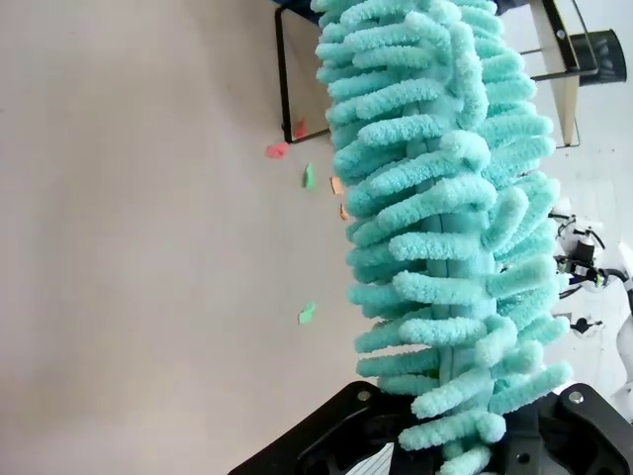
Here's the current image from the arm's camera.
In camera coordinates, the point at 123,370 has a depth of twenty-eight centimetres.
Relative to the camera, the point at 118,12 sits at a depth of twenty-six centimetres.
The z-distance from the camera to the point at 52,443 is twenty centimetres.
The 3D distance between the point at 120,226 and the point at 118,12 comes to twenty-three centimetres.
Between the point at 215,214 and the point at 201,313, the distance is eleven centimetres.
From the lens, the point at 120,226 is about twenty-nine centimetres away.
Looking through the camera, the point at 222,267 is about thirty-nine centimetres away.
